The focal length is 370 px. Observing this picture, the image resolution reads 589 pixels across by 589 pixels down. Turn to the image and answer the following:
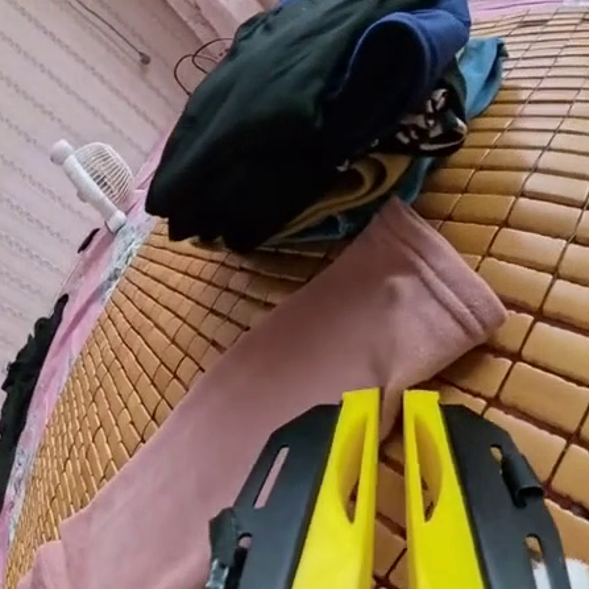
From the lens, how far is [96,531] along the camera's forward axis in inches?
13.37

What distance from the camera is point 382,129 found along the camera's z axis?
0.662ft

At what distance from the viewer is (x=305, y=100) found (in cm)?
19.6

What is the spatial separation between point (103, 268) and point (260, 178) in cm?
93.9

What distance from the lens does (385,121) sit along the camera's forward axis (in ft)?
0.646

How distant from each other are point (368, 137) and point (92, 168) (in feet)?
3.853

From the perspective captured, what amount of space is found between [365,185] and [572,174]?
14.5cm

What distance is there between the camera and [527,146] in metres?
0.243

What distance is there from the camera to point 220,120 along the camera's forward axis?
0.791 feet

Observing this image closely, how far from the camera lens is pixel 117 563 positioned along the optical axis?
28.5 cm

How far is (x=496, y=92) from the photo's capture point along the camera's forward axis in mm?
308

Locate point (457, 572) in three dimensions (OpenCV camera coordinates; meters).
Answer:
(0.028, 0.050, 0.049)

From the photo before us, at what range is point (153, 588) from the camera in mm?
235

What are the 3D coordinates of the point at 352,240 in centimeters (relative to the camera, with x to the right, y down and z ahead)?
(4.7, -4.6, 30.9)

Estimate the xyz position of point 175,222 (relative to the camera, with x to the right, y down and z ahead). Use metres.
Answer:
(-0.102, -0.064, 0.317)
